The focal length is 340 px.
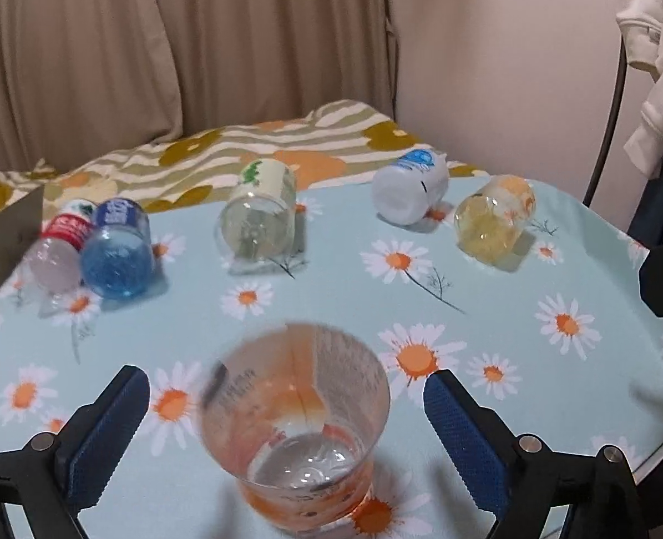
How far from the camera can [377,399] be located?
10.5 centimetres

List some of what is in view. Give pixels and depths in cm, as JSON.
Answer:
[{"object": "blue bottle", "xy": [117, 248], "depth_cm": 23.0}, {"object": "cup", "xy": [299, 429], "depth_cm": 16.9}, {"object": "bench", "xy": [541, 418], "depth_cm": 16.5}]

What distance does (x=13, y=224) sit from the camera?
53.7 cm

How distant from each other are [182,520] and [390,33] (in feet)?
5.384

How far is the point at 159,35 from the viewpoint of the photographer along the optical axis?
0.981 meters

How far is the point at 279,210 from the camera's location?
0.881 ft

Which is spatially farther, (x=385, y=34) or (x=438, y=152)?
(x=385, y=34)

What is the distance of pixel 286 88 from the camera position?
140.0cm

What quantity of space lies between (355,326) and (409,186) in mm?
145

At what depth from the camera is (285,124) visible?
132.0 cm

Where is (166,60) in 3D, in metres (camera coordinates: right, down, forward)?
(-0.620, -0.836, 1.050)

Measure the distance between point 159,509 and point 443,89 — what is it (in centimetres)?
131.4

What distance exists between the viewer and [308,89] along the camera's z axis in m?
1.463

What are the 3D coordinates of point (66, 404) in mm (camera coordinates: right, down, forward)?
(-177, 93, 167)

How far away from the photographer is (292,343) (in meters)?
0.121

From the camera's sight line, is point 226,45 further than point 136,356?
Yes

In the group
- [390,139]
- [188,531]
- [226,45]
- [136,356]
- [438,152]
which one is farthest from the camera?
[226,45]

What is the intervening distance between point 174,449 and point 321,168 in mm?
850
